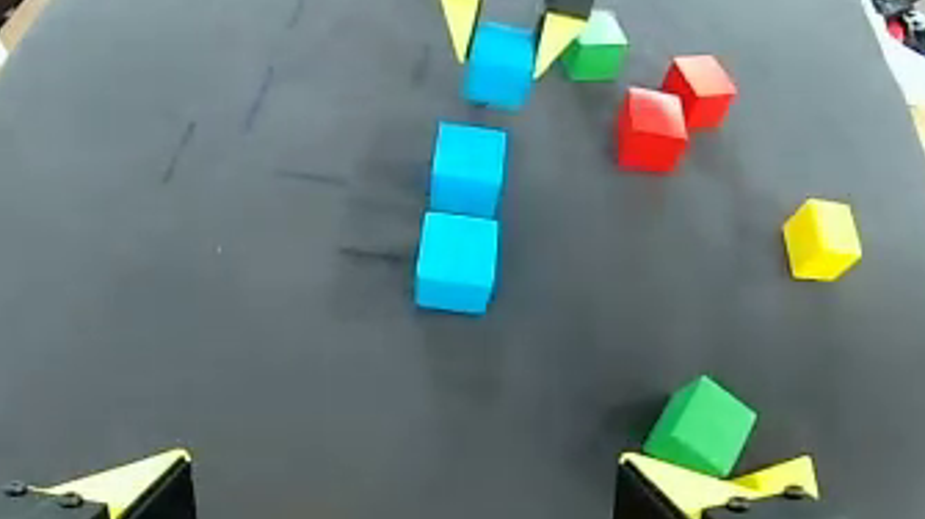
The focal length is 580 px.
Does the blue cube located at (459, 249) stretch wider than 2 cm? Yes or no? Yes
Work out how far the green cube located at (702, 423) is from the camera's viewpoint. (in centimeters) A rough figure will do. Answer in a sentence. Along the camera's viewing axis, the green cube located at (702, 423) is 19 cm out.
Tell me the distance between the red cube located at (655, 133) and the green cube located at (702, 423). (in centimeters) A rough figure will do. Answer in a sentence. As the crow flies, the red cube located at (655, 133) to the green cube located at (702, 423) is 14 cm.
